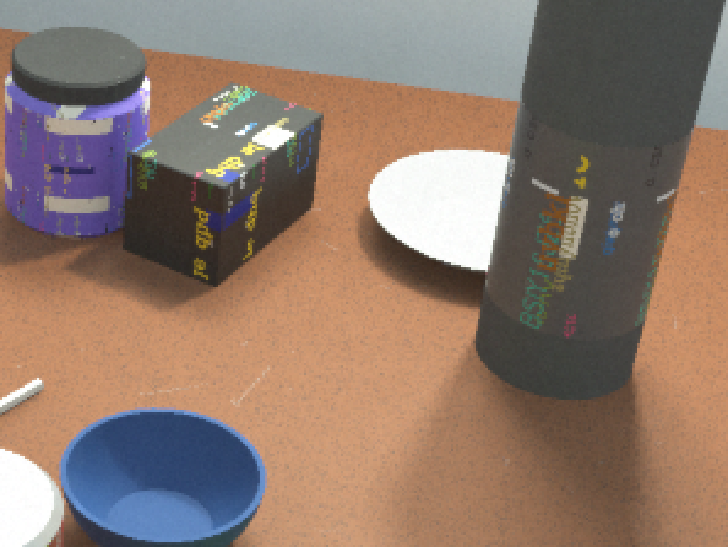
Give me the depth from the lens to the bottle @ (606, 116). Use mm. ~843 millimeters
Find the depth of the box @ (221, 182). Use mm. ~953 millimeters
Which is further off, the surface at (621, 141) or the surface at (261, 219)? the surface at (261, 219)
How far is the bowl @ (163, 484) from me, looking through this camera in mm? ~826 millimeters
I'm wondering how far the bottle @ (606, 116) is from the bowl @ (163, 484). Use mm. ~279 millimeters
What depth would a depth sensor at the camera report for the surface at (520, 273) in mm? ~907 millimeters
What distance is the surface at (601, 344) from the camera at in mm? ~918 millimeters
